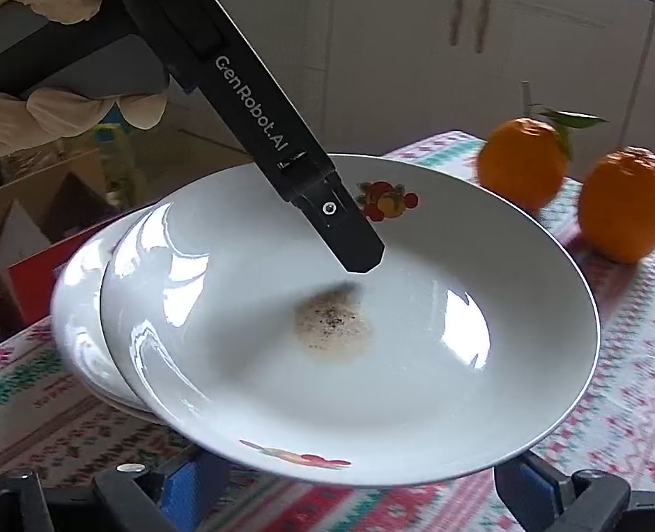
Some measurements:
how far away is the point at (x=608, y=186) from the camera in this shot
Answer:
About 0.35 m.
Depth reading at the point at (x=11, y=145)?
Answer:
About 0.18 m.
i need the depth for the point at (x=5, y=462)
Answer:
About 0.20 m.
